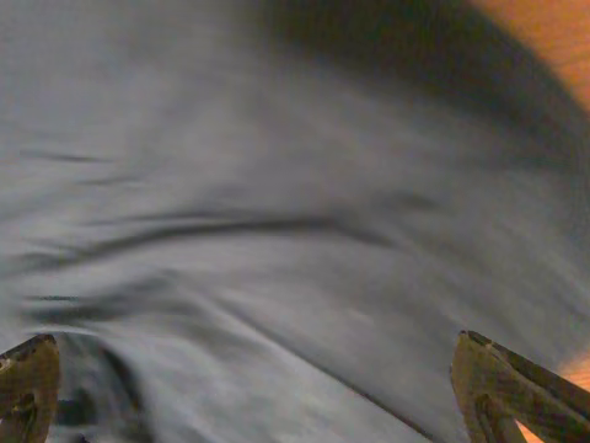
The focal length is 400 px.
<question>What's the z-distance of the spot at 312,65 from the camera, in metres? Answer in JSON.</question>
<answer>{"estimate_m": 0.216}</answer>
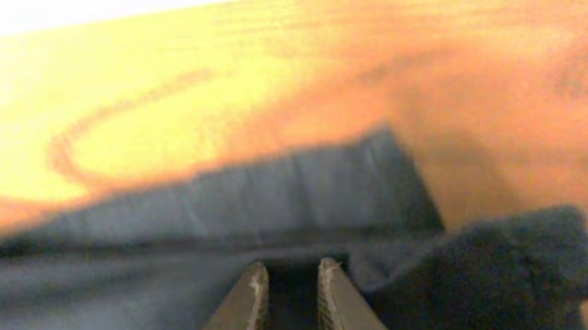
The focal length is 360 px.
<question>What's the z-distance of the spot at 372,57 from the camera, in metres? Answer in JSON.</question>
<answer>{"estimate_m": 0.181}</answer>
